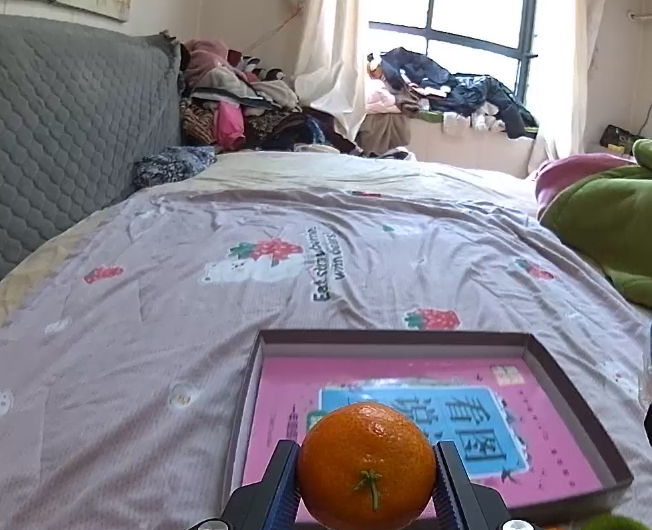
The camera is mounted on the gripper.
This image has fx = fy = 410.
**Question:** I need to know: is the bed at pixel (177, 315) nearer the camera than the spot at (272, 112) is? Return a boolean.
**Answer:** True

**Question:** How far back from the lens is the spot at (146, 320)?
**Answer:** It's 46.9 centimetres away.

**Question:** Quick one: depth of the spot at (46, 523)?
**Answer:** I'd say 20.2 centimetres.

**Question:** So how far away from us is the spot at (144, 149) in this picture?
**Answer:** Around 124.0 centimetres.

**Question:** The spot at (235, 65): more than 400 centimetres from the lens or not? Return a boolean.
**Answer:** False

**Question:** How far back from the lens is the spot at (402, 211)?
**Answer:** The depth is 89.5 centimetres.

